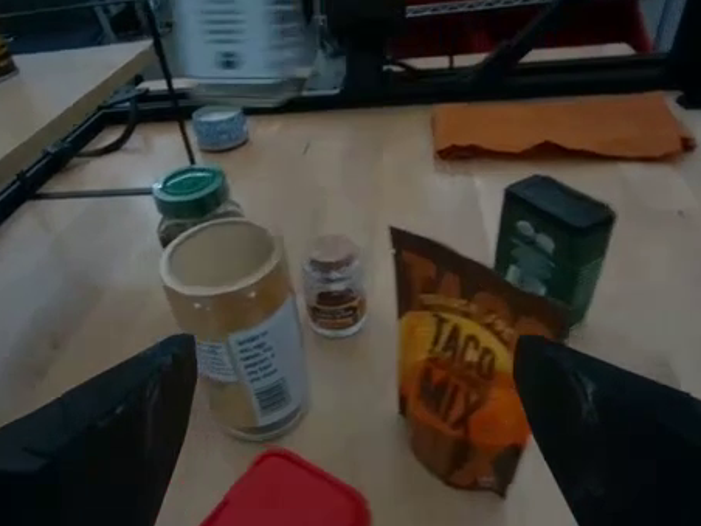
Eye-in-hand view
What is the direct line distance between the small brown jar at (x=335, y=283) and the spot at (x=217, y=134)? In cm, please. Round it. approximately 34 cm
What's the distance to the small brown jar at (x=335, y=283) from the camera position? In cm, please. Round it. approximately 32 cm
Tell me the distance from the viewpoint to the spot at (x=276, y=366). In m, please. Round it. approximately 0.25 m
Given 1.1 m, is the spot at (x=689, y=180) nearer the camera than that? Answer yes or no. yes
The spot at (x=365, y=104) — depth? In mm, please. approximately 656 mm
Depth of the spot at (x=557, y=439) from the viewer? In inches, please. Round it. approximately 4 in
